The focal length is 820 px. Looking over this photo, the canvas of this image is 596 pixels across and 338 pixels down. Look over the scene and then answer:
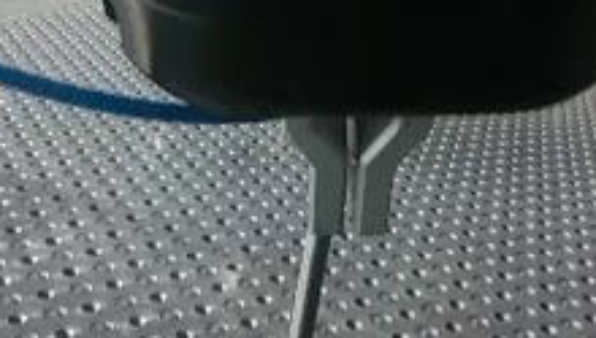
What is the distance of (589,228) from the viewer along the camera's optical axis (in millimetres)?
477

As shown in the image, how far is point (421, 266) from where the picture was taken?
0.403 meters

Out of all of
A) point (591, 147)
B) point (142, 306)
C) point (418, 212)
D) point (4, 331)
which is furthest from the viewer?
point (591, 147)

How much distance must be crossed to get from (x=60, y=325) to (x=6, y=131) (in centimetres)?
20.1

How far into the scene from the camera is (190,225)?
0.408 m

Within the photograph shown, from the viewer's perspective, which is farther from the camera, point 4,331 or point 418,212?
point 418,212

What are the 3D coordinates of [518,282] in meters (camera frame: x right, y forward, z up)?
(0.107, 0.402, -0.055)

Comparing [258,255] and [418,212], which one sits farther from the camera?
[418,212]

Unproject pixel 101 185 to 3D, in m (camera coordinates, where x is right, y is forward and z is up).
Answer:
(-0.104, 0.433, -0.009)

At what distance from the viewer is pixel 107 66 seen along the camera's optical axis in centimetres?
62.3

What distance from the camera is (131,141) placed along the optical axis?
0.493m

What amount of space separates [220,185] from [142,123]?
0.097m

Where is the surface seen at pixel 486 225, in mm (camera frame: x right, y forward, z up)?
(104, 458, -32)

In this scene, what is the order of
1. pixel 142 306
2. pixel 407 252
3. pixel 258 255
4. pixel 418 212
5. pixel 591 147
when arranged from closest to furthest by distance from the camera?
pixel 142 306 < pixel 258 255 < pixel 407 252 < pixel 418 212 < pixel 591 147

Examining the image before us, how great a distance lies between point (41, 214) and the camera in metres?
0.395

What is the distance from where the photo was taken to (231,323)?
1.089 ft

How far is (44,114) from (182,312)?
22.9 cm

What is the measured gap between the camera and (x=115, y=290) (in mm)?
341

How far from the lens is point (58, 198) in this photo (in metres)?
0.413

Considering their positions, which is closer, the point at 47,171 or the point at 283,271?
the point at 283,271

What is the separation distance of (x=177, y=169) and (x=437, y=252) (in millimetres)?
153

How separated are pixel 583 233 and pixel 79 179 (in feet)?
0.925

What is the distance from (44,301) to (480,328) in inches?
7.24
